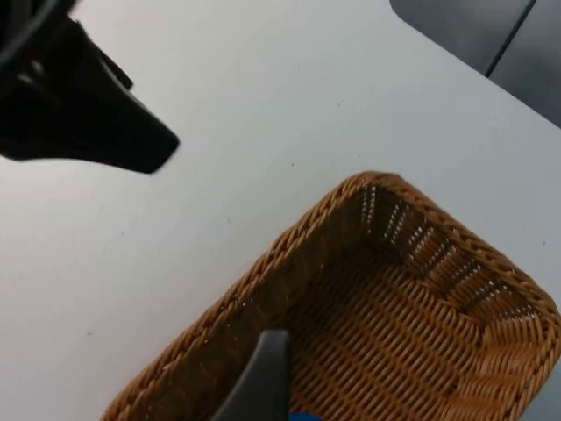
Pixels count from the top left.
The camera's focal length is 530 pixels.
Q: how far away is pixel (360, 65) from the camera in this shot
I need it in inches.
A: 20.2
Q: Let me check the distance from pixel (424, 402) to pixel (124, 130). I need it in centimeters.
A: 30.6
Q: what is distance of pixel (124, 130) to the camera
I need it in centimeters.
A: 21.9
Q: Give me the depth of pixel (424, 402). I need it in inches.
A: 15.9
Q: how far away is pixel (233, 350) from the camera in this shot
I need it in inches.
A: 15.8
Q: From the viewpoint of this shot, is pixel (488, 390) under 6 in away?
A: no
